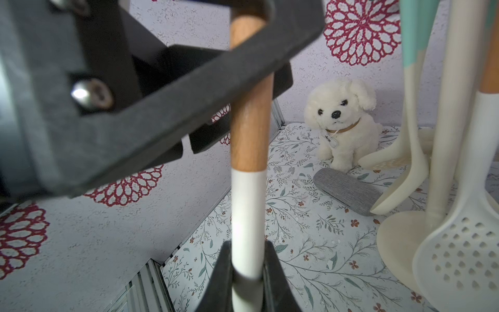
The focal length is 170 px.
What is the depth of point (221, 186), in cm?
71.8
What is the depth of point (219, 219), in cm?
56.5
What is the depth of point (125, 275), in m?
0.540
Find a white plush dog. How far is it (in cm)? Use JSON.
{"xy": [340, 100], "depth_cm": 38.8}
